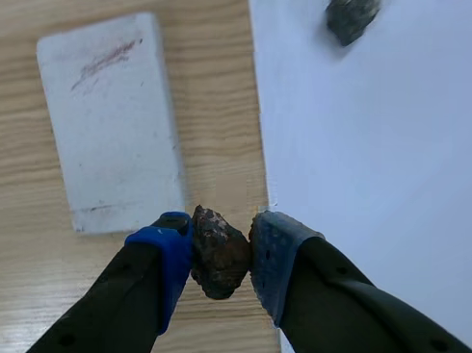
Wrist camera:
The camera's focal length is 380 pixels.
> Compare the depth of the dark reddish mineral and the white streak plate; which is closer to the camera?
dark reddish mineral
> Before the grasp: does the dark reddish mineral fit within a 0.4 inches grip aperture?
no
